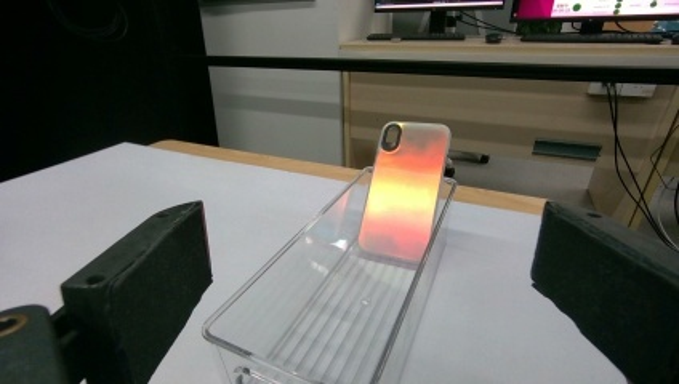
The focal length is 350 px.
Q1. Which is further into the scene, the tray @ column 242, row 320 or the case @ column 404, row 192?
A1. That's the case.

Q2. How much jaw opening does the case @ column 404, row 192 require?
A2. It measures about 7.3 cm.

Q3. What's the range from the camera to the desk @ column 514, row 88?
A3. 128.8 cm or so.

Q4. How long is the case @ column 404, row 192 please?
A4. Estimated 14.2 cm.

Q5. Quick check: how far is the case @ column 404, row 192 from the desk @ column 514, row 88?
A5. Around 116.8 cm, point to point.

